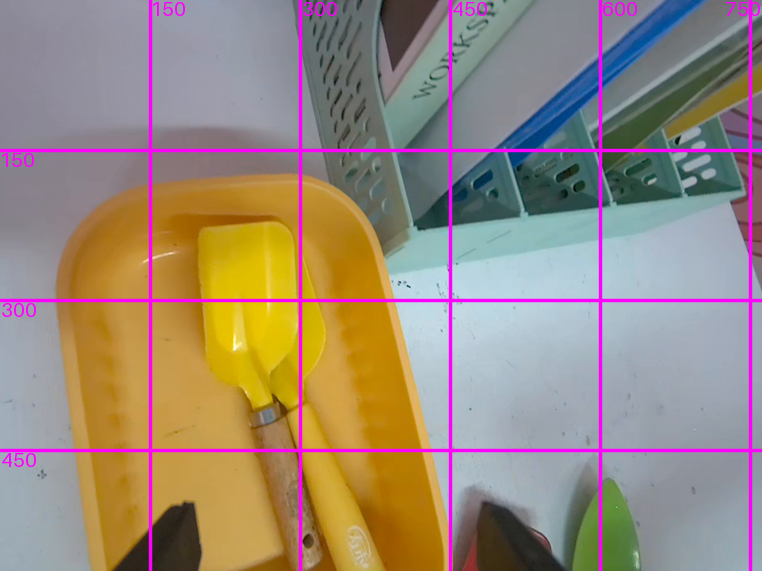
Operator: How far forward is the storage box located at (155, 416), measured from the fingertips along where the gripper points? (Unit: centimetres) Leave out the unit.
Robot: 12.6
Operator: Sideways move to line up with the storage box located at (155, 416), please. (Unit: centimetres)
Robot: left by 10.2
